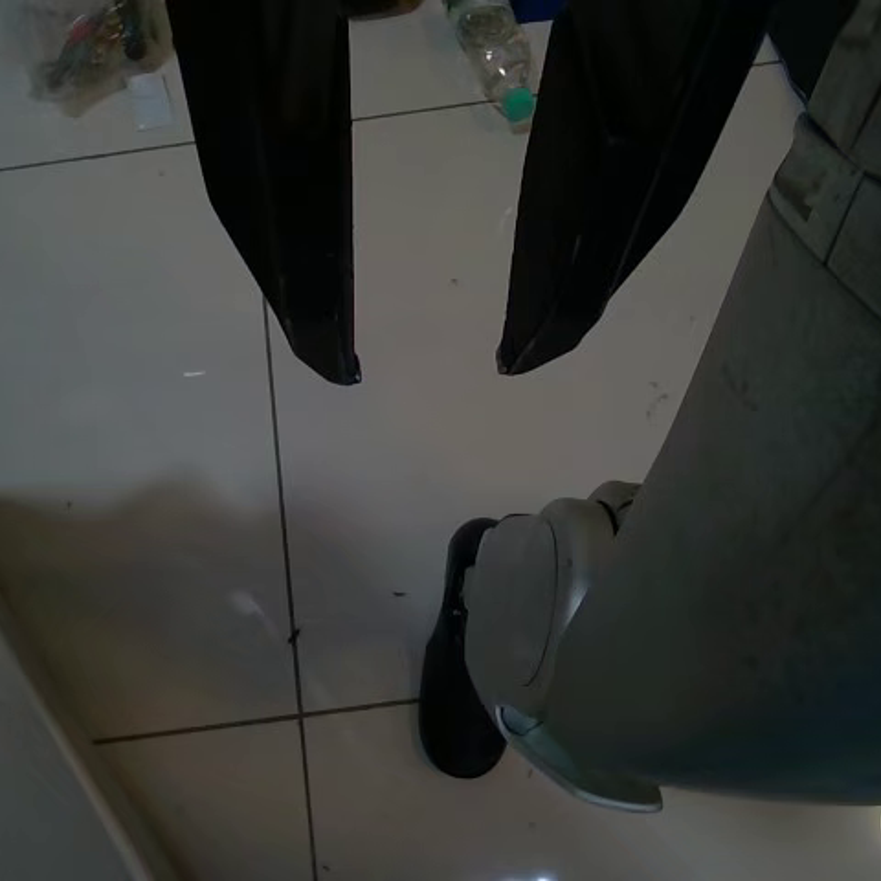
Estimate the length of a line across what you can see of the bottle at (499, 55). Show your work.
Real size ≈ 5.6 cm
Edge pixels: (474, 69), (527, 42)
Size in pixels = √((527 − 474)² + (69 − 42)²) = 59 px
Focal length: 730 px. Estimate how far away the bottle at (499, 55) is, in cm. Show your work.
Distance from the camera = focal length × real size / size in pixels = 730 × 5.6 / 59 = 69.3 cm
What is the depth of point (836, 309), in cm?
9.3
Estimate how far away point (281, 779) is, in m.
0.567
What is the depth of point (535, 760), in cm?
25.6
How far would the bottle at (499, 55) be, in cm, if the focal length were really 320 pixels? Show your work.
Distance from the camera = focal length × real size / size in pixels = 320 × 5.6 / 59 = 30.4 cm
